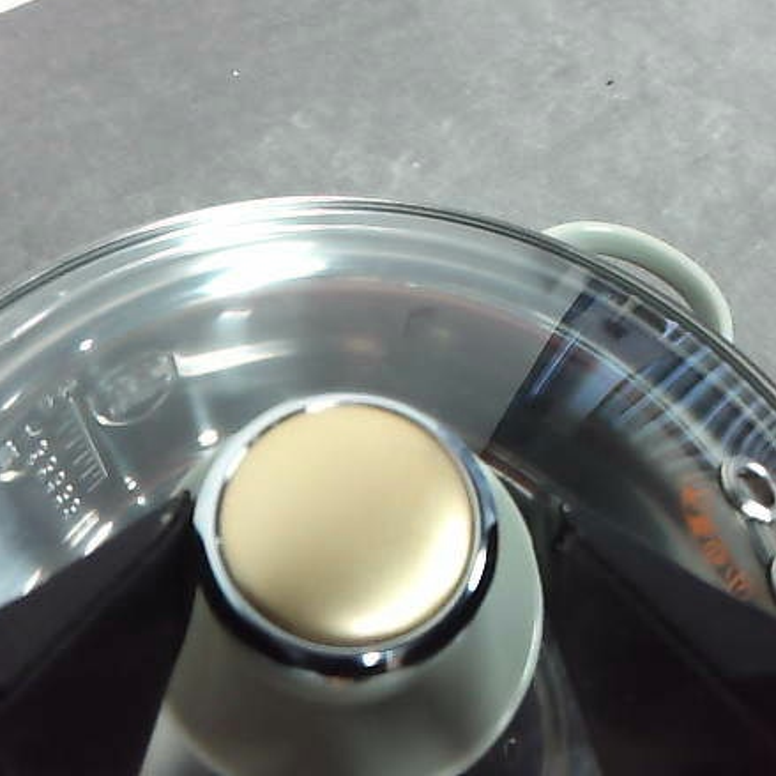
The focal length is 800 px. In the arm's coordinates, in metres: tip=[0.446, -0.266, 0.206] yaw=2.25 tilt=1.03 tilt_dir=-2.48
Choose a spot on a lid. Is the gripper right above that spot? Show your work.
Lid: at (57, 421)
Spot straight below the gripper: (366, 515)
Offset right in the picture ≈ -0.079 m
Offset up in the picture ≈ 0.056 m
Picture right, in the arm's axes = (cos(yaw), sin(yaw)) = (cos(2.25), sin(2.25)) = (-0.628, 0.778)
Picture up, in the arm's axes = (-sin(yaw), cos(yaw)) = (-0.778, -0.628)
Move = offset right · picture right + offset up · picture up = -0.079 · (-0.628, 0.778) + 0.056 · (-0.778, -0.628) = (0.006, -0.097) m
Goal = tip + move = (0.446, -0.266) + (0.006, -0.097) = (0.452, -0.363) m
Length of the move = √(0.006² + (-0.097)²) = 0.097 m
Lined up (within 0.02 m)? 0.097 ≥ 0.02, so no
